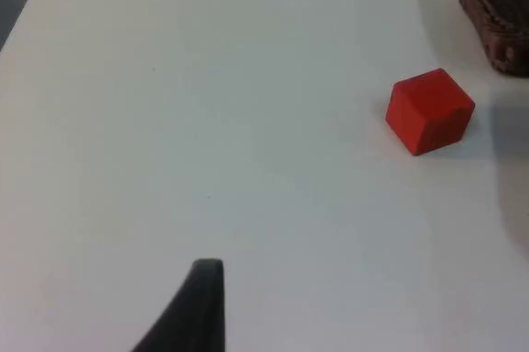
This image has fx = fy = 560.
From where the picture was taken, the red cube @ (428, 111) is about 46.5 cm away.
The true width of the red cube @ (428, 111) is 7.3 cm.
